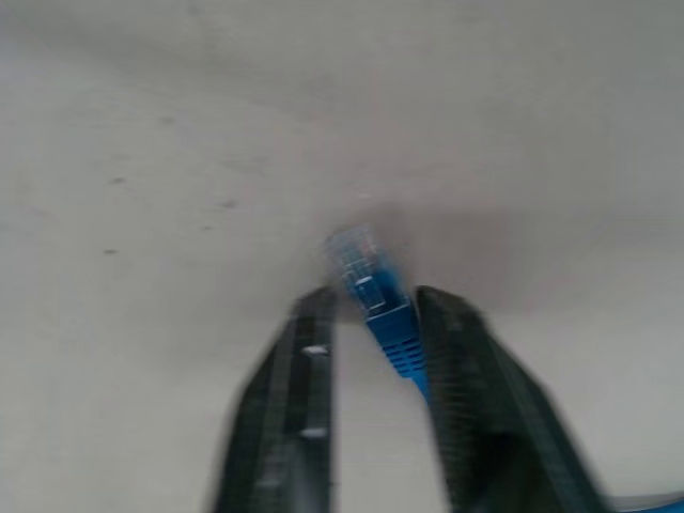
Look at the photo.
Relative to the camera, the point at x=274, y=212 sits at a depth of 92 mm.
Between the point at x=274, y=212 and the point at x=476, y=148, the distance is 47 mm.
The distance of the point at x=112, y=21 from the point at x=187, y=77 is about 15 mm.
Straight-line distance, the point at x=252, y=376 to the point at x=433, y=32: 74 mm.
